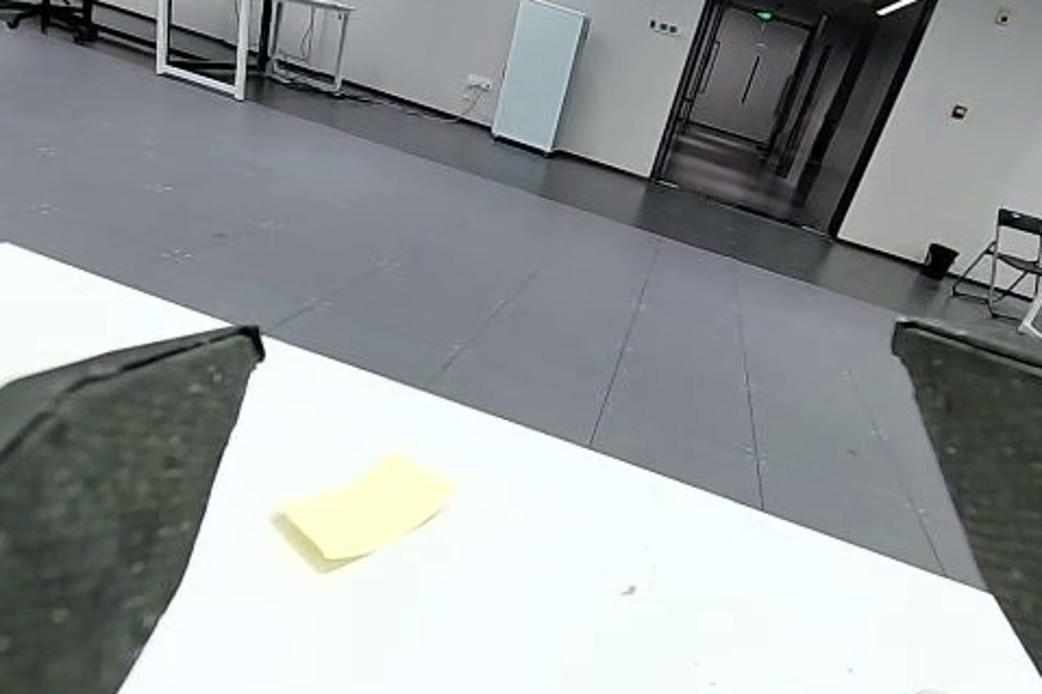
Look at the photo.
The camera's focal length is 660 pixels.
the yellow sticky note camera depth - 0.371 m
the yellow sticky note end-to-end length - 0.085 m
